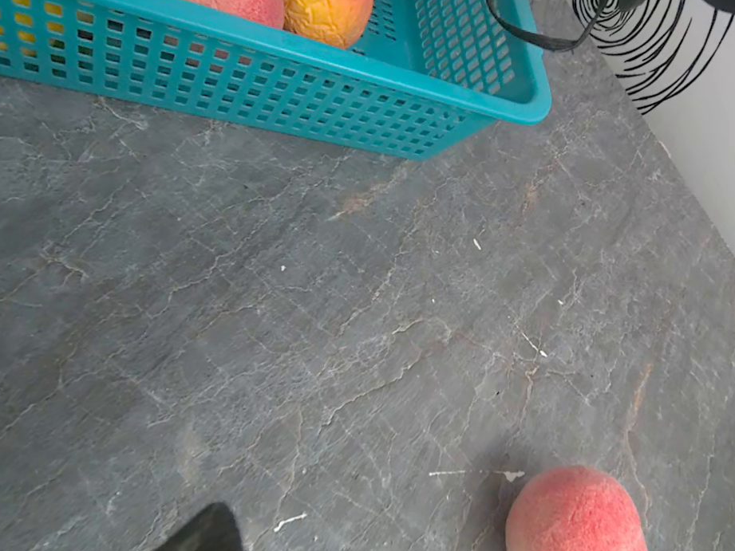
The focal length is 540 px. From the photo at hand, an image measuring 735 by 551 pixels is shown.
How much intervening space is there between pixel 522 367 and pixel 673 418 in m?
0.154

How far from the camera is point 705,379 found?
1.447 ft

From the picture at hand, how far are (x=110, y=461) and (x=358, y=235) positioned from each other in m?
0.166

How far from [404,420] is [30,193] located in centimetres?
21.5

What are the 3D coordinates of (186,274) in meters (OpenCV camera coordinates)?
(-0.089, -0.002, 0.310)

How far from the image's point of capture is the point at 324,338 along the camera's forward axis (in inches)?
12.73

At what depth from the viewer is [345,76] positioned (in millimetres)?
289

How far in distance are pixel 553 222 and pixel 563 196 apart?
35 millimetres

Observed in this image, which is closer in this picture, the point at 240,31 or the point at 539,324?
the point at 240,31

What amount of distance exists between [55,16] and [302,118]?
0.122m

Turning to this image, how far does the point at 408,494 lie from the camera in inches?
12.11

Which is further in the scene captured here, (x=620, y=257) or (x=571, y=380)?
(x=620, y=257)

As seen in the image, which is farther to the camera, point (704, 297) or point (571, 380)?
point (704, 297)

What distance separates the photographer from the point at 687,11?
0.544 meters

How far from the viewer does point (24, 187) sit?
0.976 ft

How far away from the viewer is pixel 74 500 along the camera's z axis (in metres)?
0.260

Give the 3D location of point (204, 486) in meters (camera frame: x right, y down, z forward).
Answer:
(-0.069, 0.088, 0.277)

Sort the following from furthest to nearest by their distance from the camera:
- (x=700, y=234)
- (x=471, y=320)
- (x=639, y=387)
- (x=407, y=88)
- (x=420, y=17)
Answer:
(x=700, y=234)
(x=420, y=17)
(x=639, y=387)
(x=471, y=320)
(x=407, y=88)

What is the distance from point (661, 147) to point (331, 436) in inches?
19.44

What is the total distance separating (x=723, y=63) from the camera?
531 millimetres

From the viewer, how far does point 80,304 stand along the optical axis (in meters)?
0.287

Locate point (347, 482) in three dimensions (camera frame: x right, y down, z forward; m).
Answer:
(-0.006, 0.100, 0.299)

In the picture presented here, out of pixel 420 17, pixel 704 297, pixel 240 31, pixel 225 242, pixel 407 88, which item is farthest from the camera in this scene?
pixel 704 297
